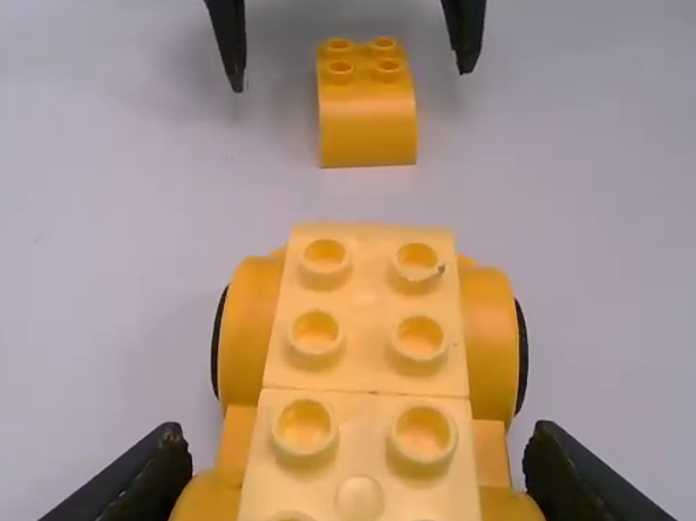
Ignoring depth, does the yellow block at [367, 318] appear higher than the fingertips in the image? Yep.
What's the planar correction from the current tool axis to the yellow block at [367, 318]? Right: 0.3cm, up: 2.5cm.
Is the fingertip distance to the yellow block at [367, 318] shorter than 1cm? Nope.
